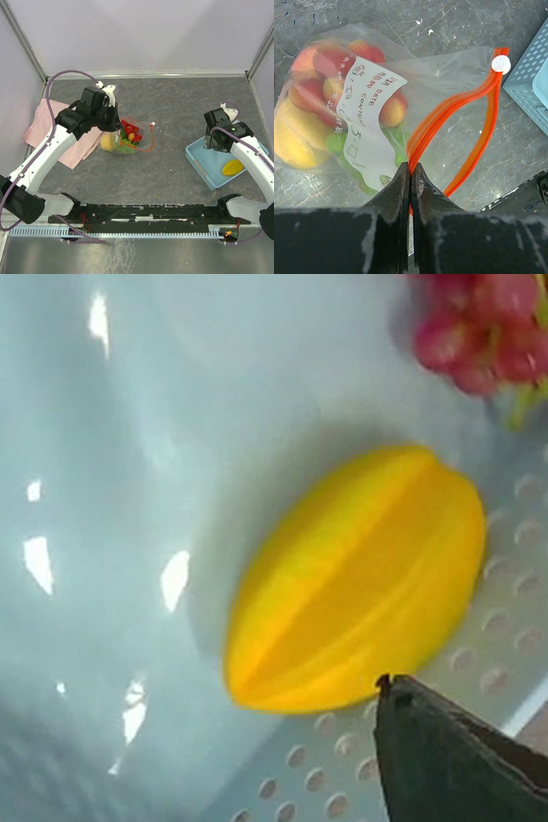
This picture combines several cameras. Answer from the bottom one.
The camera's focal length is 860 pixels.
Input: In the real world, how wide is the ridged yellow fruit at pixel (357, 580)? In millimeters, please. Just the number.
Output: 63
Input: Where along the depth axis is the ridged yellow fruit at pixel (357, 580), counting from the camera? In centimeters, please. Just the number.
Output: 25.4
